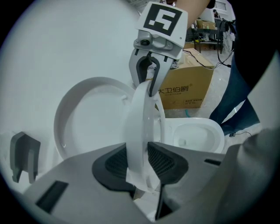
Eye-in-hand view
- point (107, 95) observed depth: 22.5 centimeters.
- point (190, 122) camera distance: 42.3 centimeters.
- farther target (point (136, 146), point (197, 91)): Point (197, 91).
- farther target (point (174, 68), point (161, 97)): Point (161, 97).
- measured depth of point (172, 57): 10.5 centimeters.
